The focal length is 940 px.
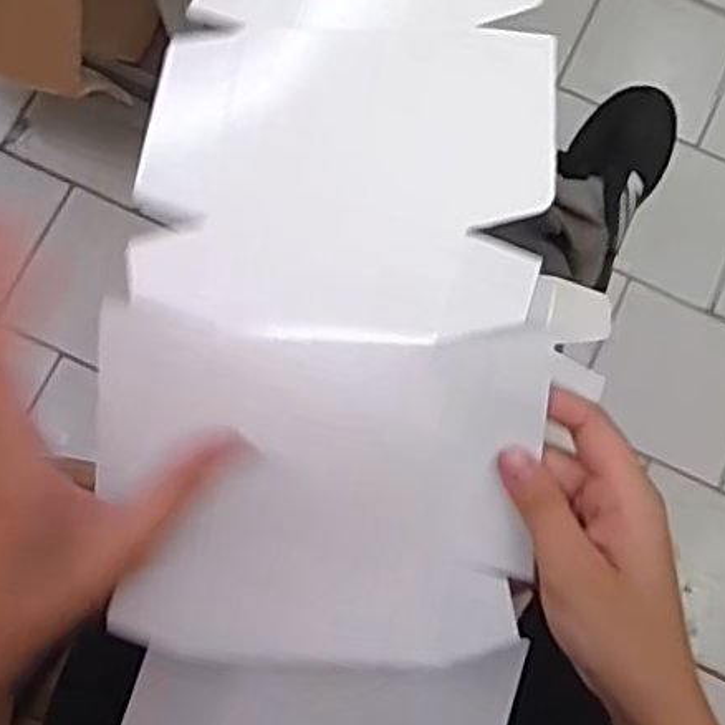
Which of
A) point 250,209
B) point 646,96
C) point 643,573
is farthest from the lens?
point 646,96

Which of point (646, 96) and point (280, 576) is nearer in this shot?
point (280, 576)

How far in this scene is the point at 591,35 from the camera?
4.182 feet

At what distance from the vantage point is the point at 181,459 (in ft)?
1.052

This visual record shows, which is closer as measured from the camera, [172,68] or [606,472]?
[606,472]

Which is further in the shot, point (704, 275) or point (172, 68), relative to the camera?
point (704, 275)

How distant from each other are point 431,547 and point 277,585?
6.6cm

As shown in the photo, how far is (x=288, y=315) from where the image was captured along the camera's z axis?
38.1cm

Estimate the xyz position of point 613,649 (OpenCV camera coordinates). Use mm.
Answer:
(96, 110, 359)

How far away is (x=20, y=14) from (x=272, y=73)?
1.988 ft

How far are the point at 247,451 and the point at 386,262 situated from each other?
0.332ft

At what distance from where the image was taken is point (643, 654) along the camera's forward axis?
14.07 inches

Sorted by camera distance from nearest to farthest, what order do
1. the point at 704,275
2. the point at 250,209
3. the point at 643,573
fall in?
the point at 643,573
the point at 250,209
the point at 704,275

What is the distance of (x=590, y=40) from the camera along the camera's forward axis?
1.275m

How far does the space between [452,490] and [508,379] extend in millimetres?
52

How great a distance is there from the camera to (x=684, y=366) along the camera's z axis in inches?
47.12

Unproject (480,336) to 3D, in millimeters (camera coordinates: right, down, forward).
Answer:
(47, -10, 375)

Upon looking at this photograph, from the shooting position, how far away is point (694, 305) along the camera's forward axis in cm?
119.7

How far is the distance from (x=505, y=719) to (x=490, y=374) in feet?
0.619

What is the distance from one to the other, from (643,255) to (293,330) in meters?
0.932

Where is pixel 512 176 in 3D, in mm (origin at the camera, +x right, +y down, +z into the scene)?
(62, -77, 387)

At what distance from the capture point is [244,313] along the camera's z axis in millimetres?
380

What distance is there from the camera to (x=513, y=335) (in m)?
0.373
